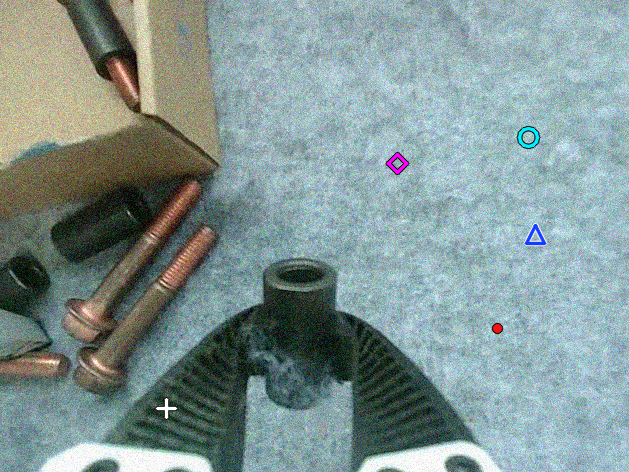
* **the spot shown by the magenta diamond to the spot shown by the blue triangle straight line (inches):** 2.2
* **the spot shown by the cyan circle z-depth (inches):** 6.3
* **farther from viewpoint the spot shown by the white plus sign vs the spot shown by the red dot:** spot shown by the red dot
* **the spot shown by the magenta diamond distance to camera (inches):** 6.6
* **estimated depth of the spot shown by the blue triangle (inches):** 6.1
